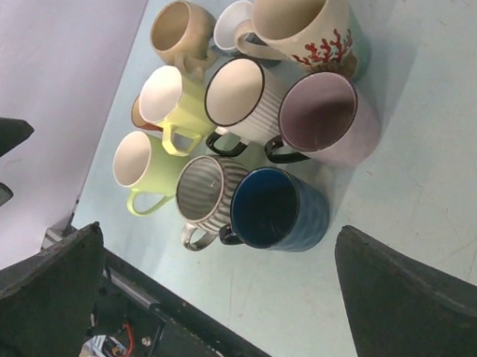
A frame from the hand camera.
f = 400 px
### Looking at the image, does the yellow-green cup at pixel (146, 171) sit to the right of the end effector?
No.

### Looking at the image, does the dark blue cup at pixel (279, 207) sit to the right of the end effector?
Yes.

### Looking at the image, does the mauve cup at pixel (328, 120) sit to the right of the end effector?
Yes.

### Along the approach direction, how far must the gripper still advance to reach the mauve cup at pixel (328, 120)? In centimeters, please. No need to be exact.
28 cm.

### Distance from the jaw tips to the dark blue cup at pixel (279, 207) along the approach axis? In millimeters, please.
209 mm.

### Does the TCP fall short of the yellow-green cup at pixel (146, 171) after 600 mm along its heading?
No.

